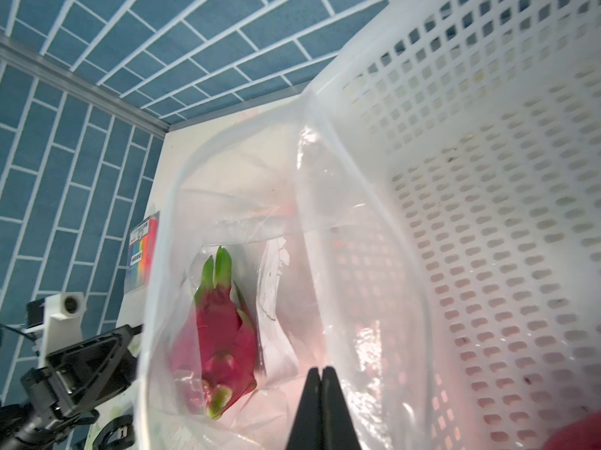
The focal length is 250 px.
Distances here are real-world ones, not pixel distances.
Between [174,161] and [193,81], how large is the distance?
17.6 centimetres

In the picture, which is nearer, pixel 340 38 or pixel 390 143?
pixel 390 143

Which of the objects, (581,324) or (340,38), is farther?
(340,38)

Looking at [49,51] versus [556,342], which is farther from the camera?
[49,51]

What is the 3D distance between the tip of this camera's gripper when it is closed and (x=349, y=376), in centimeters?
4.9

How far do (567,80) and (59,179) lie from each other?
787 millimetres

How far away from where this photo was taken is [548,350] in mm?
154

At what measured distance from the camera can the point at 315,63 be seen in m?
0.362

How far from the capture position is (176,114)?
614 mm

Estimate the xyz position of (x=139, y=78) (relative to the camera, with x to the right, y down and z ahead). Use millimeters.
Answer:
(-304, -258, 507)

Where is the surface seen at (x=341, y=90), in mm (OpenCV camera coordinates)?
(31, -93, 190)

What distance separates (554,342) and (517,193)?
99 mm

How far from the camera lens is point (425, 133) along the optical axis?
0.223 metres

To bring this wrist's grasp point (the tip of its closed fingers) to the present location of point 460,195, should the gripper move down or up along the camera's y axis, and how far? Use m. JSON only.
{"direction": "up", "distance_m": 0.077}

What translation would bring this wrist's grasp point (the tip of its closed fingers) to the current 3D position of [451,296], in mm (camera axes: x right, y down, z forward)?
(117, 1, 105)

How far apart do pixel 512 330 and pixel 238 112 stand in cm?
46.5

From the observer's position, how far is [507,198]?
187mm

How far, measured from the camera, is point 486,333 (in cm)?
17.8

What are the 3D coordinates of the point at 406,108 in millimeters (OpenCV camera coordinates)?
(87, -88, 204)

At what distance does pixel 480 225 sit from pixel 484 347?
3.41 inches

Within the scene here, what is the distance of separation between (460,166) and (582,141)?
0.075 m

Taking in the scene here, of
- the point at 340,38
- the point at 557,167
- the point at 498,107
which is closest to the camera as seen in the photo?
the point at 557,167

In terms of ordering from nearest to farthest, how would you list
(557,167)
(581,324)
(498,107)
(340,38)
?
(581,324) → (557,167) → (498,107) → (340,38)

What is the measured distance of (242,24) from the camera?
330mm

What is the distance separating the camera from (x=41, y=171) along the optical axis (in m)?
0.536

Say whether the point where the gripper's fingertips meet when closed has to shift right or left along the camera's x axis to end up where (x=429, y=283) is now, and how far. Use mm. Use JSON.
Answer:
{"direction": "right", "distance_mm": 104}

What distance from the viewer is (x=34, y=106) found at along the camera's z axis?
526 mm
